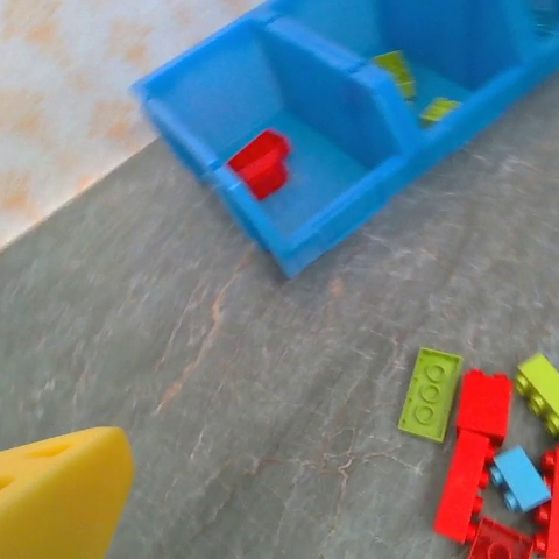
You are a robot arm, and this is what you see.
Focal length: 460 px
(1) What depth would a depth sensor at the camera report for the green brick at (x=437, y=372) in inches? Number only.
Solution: 13.5
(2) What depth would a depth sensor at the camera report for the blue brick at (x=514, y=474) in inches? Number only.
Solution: 10.9
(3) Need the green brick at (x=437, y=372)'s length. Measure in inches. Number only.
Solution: 2.5
